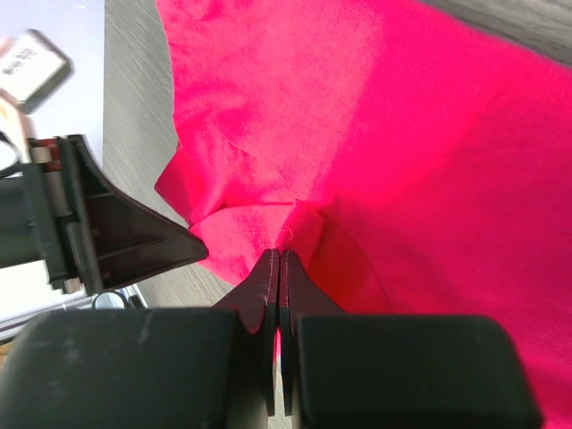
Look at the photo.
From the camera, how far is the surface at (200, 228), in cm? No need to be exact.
25
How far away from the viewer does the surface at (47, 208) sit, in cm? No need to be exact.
20
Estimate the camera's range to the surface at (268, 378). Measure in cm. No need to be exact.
6
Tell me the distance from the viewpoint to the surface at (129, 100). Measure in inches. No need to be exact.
14
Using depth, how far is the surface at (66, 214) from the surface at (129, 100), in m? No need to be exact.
0.19
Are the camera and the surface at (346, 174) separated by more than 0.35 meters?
No
